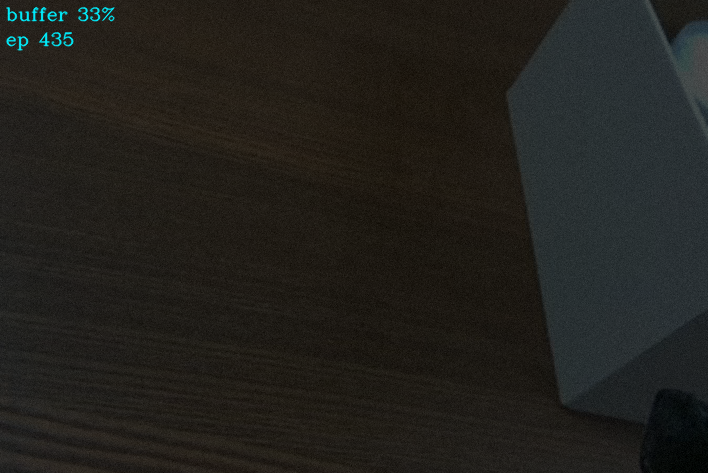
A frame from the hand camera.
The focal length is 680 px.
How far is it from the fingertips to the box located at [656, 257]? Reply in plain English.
The fingertips are 18 centimetres from the box located at [656, 257].
